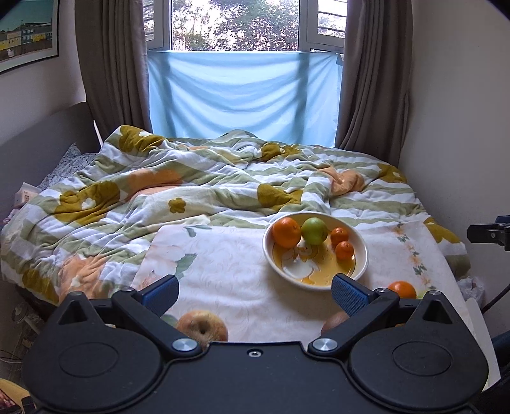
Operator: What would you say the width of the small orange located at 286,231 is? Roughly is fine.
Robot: Around 5 centimeters.
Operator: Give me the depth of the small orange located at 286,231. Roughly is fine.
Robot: Around 42 centimeters.
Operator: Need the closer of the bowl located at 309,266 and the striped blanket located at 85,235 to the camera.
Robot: The bowl.
